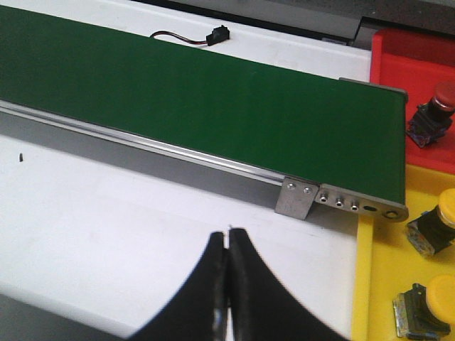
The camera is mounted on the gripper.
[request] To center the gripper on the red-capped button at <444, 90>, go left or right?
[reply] From what I can see, right.
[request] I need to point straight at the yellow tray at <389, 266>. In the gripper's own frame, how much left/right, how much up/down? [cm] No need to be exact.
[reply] Go 16 centimeters right and 15 centimeters down.
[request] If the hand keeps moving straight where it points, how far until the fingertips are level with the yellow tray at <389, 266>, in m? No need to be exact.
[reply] About 0.20 meters along the axis.
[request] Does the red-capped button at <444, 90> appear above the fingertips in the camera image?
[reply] Yes.
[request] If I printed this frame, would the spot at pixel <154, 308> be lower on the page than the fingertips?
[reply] Yes.
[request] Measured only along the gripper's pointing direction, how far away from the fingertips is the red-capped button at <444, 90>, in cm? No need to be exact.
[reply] The red-capped button at <444, 90> is 30 centimeters ahead.
